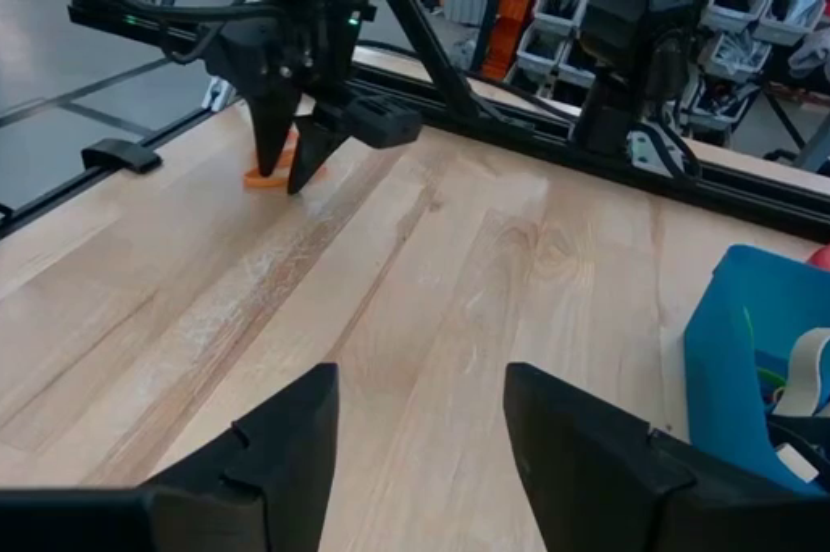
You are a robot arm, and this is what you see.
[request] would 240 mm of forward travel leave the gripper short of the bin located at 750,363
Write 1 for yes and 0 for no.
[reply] 0
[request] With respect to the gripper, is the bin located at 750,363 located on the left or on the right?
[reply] right
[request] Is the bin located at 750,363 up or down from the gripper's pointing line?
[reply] down
